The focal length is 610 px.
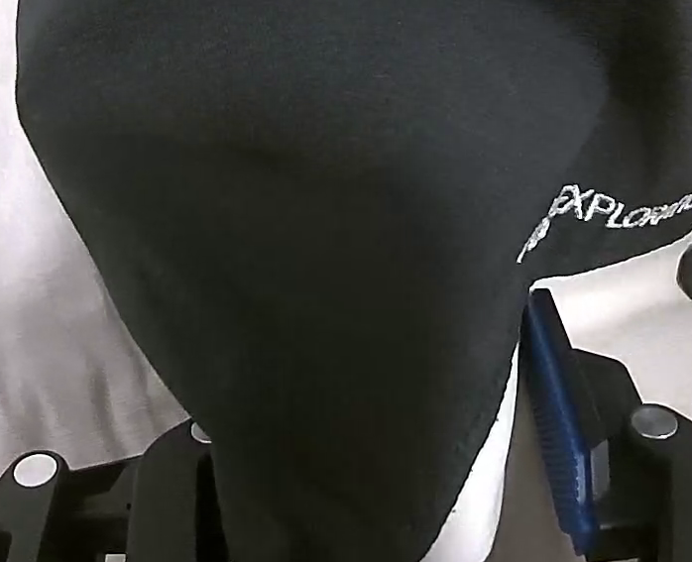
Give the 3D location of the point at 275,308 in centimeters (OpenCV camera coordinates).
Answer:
(-0.7, 0.3, 6.4)

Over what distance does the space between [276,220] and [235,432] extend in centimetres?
2.8

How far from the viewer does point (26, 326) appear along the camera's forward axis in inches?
6.77

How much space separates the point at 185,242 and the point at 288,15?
25 mm

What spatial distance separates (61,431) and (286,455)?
0.128 m

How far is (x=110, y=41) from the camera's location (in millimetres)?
55

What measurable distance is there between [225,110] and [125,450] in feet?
0.480

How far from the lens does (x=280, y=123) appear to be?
0.055 meters

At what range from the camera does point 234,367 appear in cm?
6.7

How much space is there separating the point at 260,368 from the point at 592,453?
0.045 m

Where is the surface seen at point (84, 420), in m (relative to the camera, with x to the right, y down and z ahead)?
(-0.079, 0.045, 0.172)

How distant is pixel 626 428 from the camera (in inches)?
3.09

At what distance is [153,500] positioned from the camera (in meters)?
0.073

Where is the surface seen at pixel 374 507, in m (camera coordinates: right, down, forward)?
(0.003, 0.029, 0.074)

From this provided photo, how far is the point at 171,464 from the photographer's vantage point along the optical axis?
80mm

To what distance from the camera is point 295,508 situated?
7.3cm

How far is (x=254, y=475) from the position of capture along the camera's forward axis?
73 millimetres
